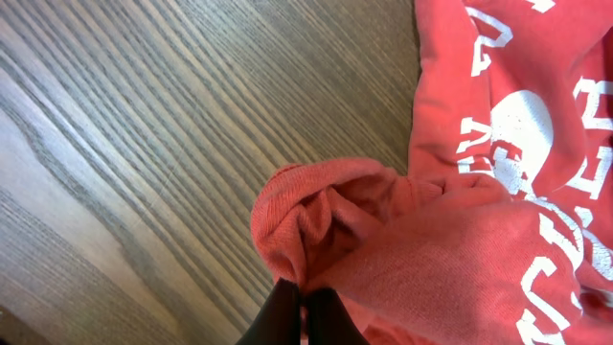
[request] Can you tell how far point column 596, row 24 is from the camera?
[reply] It's roughly 0.160 m from the lens.
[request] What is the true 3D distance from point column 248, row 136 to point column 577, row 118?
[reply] The distance is about 0.179 m.
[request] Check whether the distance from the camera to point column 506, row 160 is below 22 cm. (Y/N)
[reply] Y.
